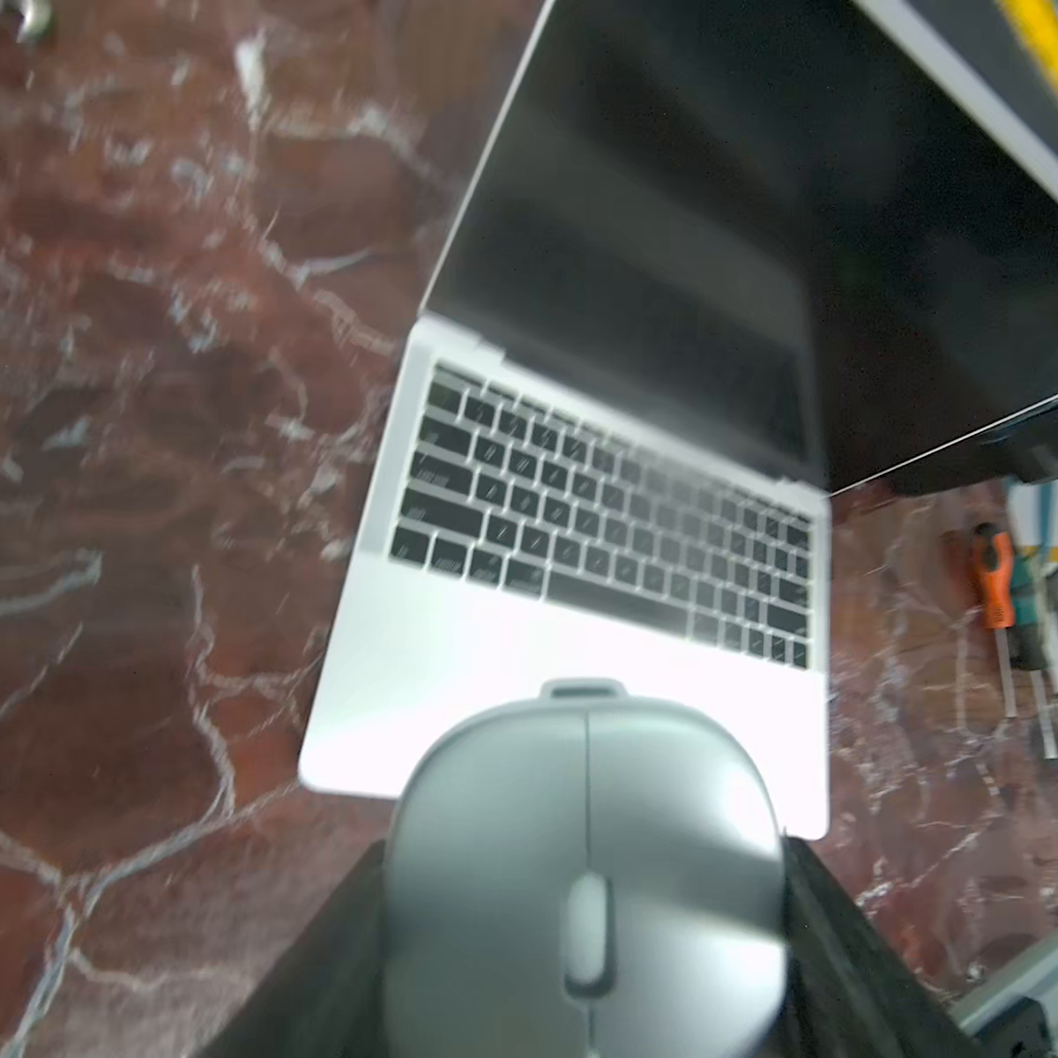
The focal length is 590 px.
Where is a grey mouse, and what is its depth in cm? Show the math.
Location: (582, 850)
Edge pixels: (385, 869), (783, 869)
Size in the image = 783 − 385 = 398 px
Real size ≈ 5.2 cm
Depth = focal length × real size ÷ size in the image = 590 × 5.2 ÷ 398 = 7.7 cm
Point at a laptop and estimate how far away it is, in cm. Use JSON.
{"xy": [594, 531], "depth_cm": 33.0}
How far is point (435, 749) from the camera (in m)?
0.079
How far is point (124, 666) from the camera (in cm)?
22.3
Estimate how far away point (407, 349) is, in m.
0.299
